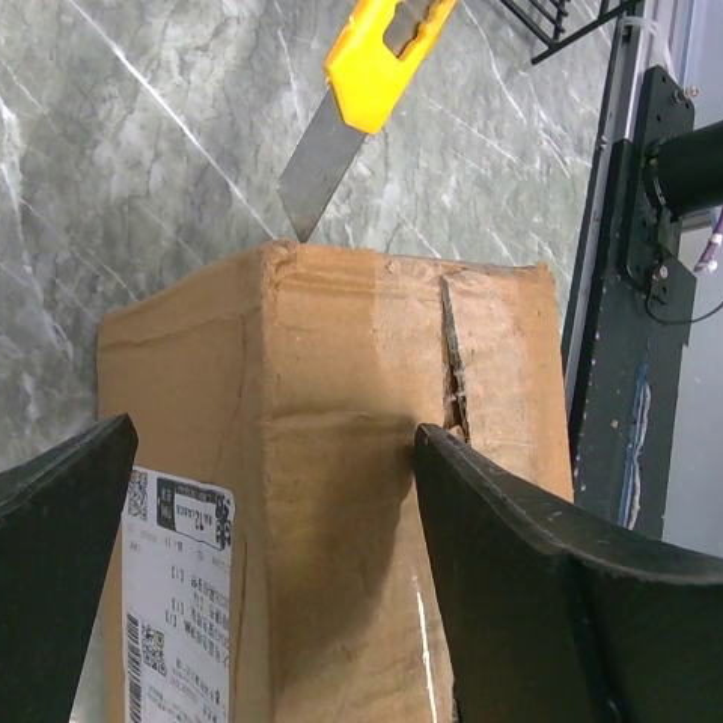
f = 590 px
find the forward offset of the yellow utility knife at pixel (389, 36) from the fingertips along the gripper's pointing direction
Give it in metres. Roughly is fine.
0.06 metres from the fingertips.
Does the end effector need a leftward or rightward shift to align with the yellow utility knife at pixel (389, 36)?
Right, judging by the image.
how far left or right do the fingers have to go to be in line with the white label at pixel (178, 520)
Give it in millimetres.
I'd say 27 millimetres to the left.
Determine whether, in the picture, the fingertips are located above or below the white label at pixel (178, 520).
In the picture, the fingertips are above the white label at pixel (178, 520).
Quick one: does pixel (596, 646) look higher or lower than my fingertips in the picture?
In the picture, pixel (596, 646) appears lower than the fingertips.
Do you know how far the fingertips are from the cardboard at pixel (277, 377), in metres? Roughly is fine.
0.02 metres in a straight line.
